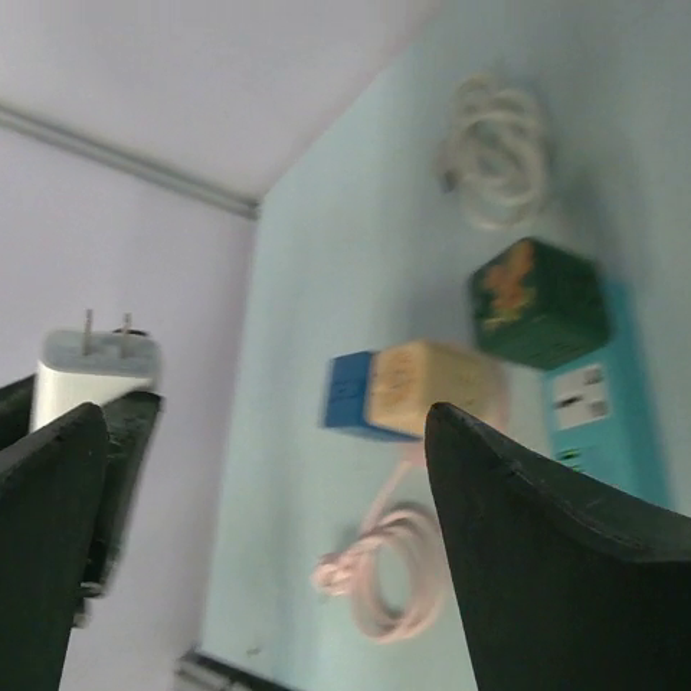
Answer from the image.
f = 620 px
<question>Rotate the picture 270 degrees clockwise. Does the plug end up below or above the blue-and-wood cube at (415, 390)?
(A) above
(B) below</question>
<answer>B</answer>
<question>Approaching the power strip to sweep it apart from the plug: come at it from the left or right, in camera terms?
(A) right
(B) left</question>
<answer>B</answer>
<question>Would a stick that only spans the distance from the camera to the plug be long enough to touch the power strip from the camera?
(A) no
(B) yes</question>
<answer>A</answer>
<question>Taking image rows numbered from the bottom, is the row of the green cube at (536, 303) minus the row of the power strip positive or negative?
(A) negative
(B) positive</question>
<answer>B</answer>
<question>Which border of the image, right or left, is farther from the power strip?
(A) right
(B) left</question>
<answer>B</answer>
<question>If this photo were flipped horizontally, would the green cube at (536, 303) appear on the left or right side of the gripper?
(A) left
(B) right</question>
<answer>A</answer>
